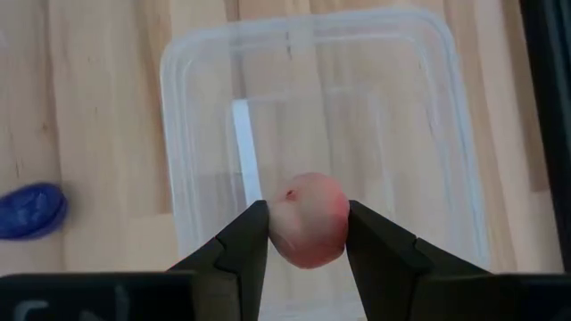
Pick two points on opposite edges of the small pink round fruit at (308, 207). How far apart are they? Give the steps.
Real size ≈ 3.4 cm
Edge pixels: (308, 173), (308, 268)
Apparent size = 268 − 173 = 95 px
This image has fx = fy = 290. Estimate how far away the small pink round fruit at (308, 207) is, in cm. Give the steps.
Depth = focal length × real size / apparent size = 290 × 3.4 / 95 = 10.4 cm
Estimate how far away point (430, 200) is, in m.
0.235
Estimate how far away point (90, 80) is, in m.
0.226
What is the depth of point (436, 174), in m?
0.237
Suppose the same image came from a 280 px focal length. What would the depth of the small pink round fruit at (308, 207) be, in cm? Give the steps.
Depth = focal length × real size / apparent size = 280 × 3.4 / 95 = 10.0 cm
